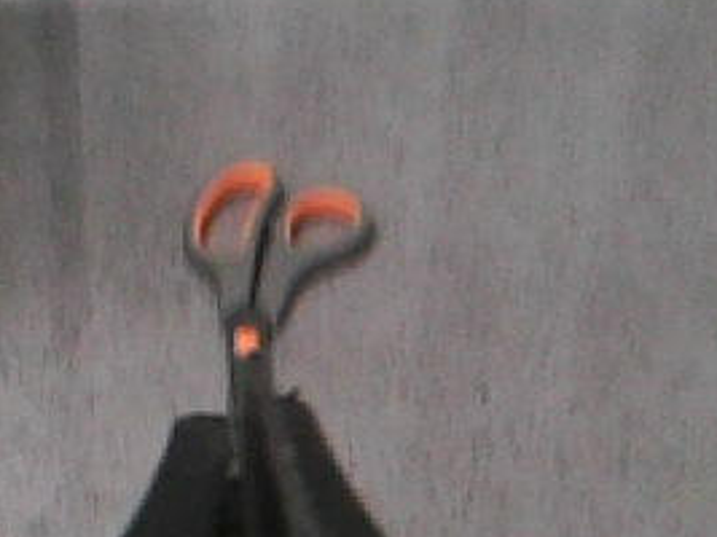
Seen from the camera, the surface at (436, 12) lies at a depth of seventy-six centimetres.
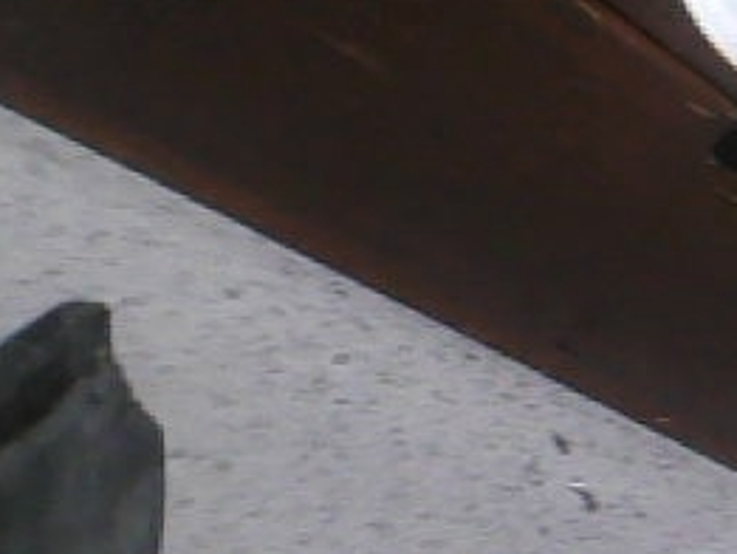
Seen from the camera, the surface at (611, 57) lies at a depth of twenty-seven centimetres.
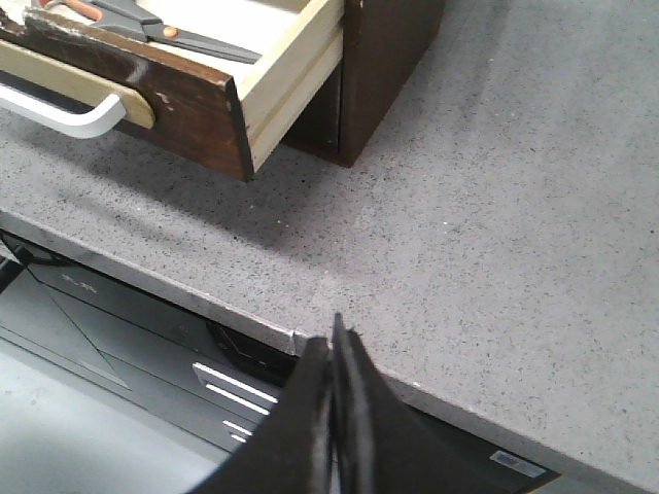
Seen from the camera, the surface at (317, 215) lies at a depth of forty-four centimetres.
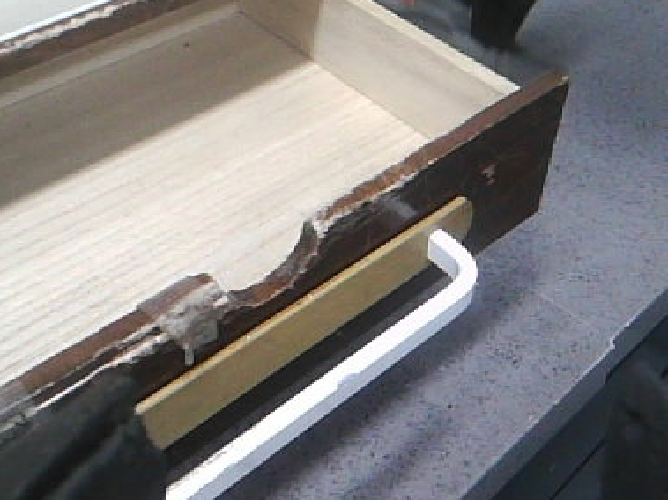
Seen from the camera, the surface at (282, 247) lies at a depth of thirty-eight centimetres.
